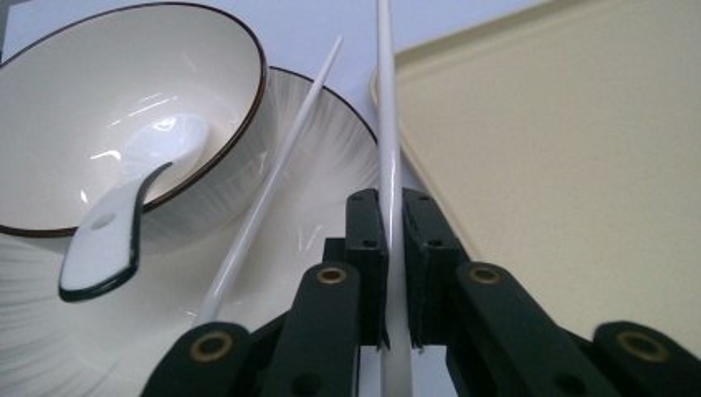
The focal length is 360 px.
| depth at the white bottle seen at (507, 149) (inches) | White bottle not found |
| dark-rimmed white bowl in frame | Yes |
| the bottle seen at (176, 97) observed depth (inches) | Not found |
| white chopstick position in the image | (389, 100) |
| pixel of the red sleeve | No red sleeve in this image |
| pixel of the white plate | (331, 139) |
